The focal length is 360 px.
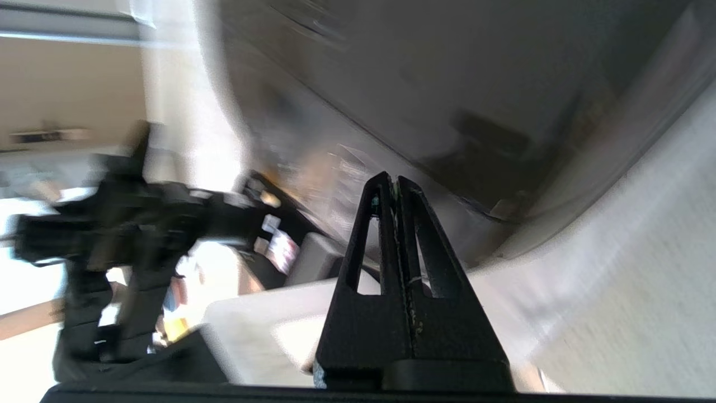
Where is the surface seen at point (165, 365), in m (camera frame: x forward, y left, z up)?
(0.261, 0.141, -0.119)

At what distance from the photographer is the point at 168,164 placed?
39.52 inches

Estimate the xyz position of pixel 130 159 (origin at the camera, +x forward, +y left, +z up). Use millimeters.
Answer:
(451, 287, 54)

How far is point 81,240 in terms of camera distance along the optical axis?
1.473ft

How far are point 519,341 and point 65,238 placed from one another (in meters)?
0.52

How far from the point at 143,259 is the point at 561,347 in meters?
0.51

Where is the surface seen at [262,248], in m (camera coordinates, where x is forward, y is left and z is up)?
(0.620, 0.166, -0.079)

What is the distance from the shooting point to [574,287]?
293 millimetres

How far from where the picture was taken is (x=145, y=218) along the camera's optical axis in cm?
47.4

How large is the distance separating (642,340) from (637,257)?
0.07 m

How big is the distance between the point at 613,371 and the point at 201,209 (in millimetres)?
511

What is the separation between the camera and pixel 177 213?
19.73 inches

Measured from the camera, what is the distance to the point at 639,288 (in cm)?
26.2

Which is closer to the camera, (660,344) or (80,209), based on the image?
(660,344)

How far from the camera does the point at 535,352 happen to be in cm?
33.1

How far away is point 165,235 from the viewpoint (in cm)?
50.1

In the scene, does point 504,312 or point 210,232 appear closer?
point 504,312

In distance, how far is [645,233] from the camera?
252mm

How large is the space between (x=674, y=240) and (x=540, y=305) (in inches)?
4.42

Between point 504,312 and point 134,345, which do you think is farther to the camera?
point 134,345

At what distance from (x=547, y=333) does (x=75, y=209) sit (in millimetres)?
538

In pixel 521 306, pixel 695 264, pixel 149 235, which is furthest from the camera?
pixel 149 235

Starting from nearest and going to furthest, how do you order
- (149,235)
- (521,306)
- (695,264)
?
(695,264) → (521,306) → (149,235)
